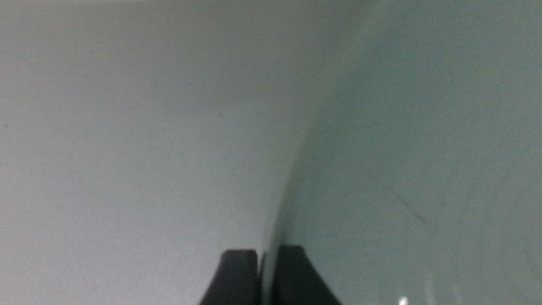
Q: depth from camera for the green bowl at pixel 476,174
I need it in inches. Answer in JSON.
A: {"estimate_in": 5.3}
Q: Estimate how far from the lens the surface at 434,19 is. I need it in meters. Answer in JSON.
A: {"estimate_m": 0.117}
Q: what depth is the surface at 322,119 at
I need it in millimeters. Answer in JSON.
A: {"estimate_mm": 125}
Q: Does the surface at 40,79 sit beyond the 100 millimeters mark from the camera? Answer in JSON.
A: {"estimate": true}
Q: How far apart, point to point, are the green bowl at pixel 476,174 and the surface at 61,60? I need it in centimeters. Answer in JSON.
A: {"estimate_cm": 10.1}
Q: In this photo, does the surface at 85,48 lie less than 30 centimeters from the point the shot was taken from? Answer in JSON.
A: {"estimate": true}
